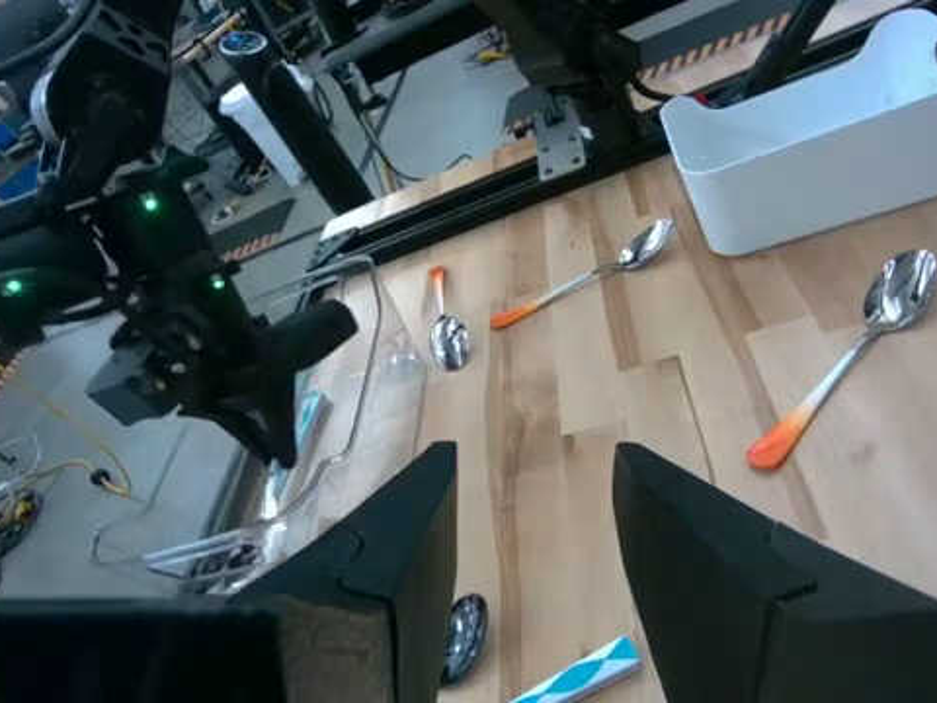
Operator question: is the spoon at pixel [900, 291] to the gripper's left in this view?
No.

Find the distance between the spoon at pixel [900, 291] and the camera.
Around 37.0 cm.

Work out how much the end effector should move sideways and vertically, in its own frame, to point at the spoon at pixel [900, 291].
Right by 23.7 cm, down by 3.5 cm.

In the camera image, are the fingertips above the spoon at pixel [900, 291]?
No.

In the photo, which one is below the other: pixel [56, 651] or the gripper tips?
Pixel [56, 651].

